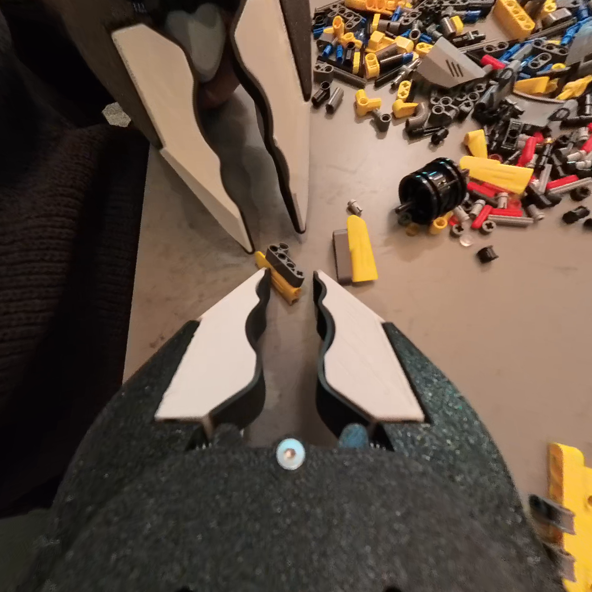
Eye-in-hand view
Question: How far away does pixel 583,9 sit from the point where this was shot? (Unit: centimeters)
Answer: about 17.0 centimetres

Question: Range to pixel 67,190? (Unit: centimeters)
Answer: about 14.8 centimetres

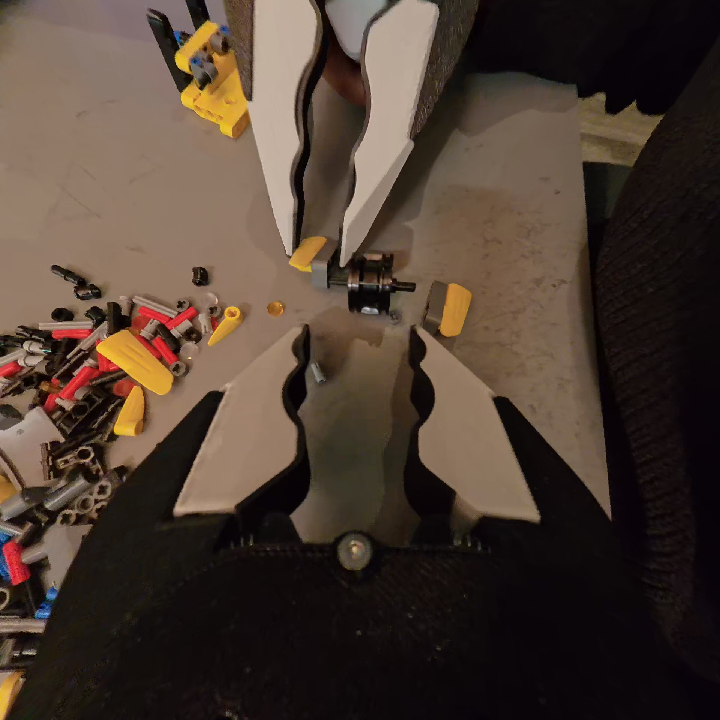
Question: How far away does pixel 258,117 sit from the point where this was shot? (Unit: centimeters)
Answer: about 13.0 centimetres

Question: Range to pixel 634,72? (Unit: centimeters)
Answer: about 22.2 centimetres

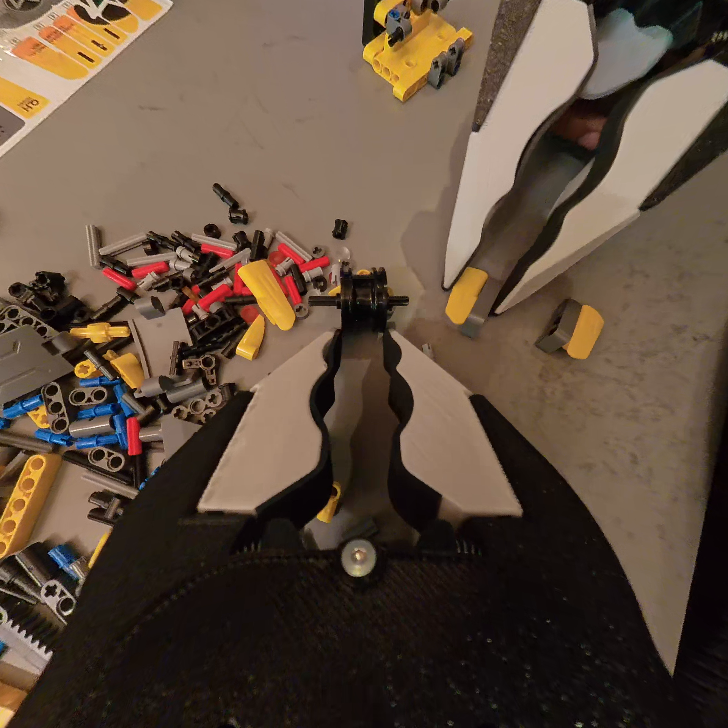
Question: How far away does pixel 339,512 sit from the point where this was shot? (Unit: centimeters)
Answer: about 13.8 centimetres

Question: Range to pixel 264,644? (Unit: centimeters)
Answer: about 4.3 centimetres

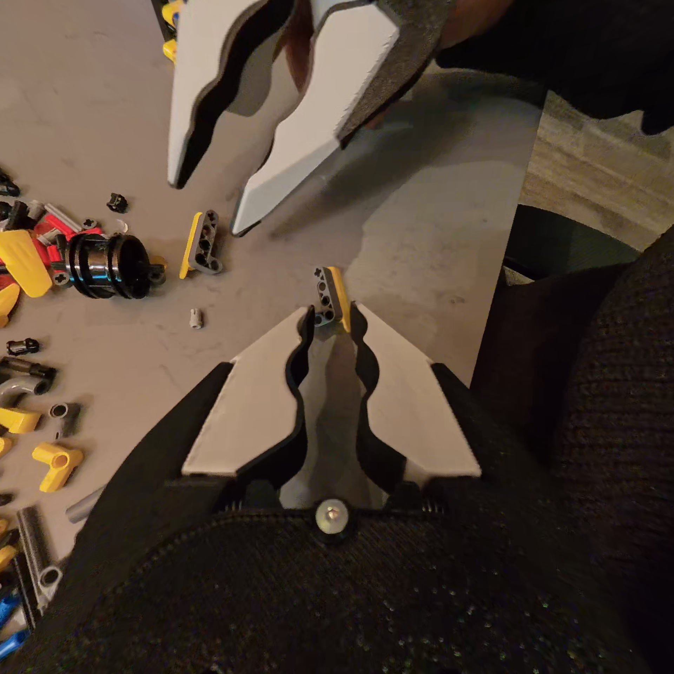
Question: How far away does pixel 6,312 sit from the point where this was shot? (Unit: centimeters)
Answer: about 13.3 centimetres

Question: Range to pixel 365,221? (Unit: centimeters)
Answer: about 18.5 centimetres

